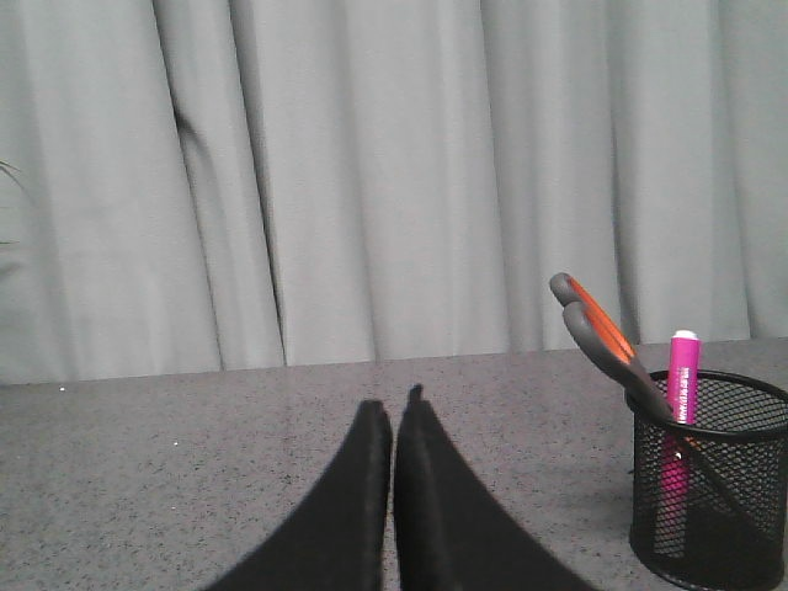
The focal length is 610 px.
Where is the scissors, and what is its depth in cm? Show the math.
Pixel: (600, 339)
Opposite edges: (551, 279), (666, 420)
Apparent size = sqrt((666 - 551)^2 + (420 - 279)^2) = 182 px
Physical size ≈ 9.8 cm
Distance = focal length * physical size / apparent size = 610 * 9.8 / 182 = 32.8 cm
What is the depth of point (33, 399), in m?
0.648
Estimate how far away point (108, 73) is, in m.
0.637
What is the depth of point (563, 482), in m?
0.442
